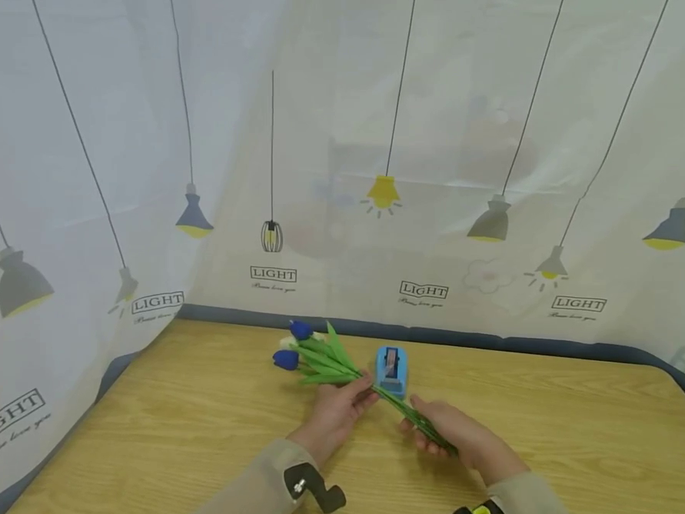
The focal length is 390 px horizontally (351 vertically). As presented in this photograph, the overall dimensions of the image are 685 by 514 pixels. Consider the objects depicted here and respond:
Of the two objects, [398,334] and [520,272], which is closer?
[520,272]

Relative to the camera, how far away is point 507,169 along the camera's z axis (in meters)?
0.595

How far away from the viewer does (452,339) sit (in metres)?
0.797

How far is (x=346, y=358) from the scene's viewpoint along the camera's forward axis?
0.644 m

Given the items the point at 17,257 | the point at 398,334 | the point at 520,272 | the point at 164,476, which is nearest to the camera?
the point at 17,257

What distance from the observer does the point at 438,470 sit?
0.544 m

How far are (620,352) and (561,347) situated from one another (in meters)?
0.103

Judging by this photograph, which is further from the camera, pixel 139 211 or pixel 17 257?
pixel 139 211

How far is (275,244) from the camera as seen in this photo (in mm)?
717

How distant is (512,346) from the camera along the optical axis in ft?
2.566

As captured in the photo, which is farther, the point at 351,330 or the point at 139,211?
the point at 351,330

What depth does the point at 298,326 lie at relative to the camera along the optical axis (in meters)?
0.660

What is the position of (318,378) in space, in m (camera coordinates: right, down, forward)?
(-0.038, 0.217, 0.624)

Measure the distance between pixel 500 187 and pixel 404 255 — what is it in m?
0.202

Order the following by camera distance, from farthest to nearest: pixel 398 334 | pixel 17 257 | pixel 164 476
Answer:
pixel 398 334, pixel 164 476, pixel 17 257

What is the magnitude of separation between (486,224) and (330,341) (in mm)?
338

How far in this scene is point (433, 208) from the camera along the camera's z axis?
2.120 ft

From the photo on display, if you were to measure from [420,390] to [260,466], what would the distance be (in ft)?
0.985

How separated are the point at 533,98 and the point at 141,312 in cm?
73.8

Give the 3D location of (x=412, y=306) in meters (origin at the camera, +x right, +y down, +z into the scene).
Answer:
(0.137, 0.108, 0.759)

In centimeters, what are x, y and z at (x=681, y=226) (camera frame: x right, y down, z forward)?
(54.4, -5.5, 63.1)

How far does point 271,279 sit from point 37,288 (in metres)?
0.370

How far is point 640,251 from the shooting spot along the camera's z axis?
65.2cm
